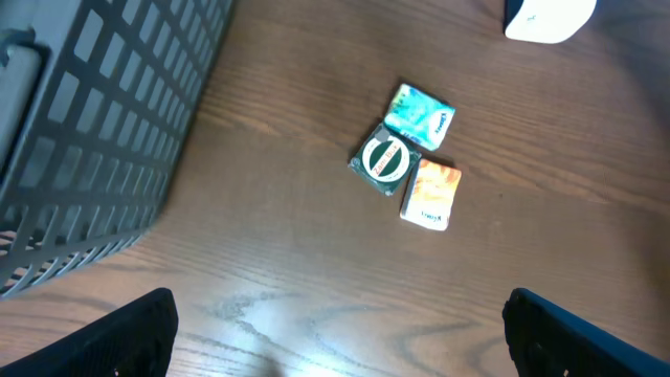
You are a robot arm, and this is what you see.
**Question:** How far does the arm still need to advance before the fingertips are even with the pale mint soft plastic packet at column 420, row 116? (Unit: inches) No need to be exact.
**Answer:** approximately 13 in

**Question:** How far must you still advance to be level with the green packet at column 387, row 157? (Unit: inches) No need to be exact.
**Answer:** approximately 12 in

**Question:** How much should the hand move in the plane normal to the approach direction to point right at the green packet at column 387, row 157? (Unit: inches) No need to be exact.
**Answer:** 2 in right / 3 in down

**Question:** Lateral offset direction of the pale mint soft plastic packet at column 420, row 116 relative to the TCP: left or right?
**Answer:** right

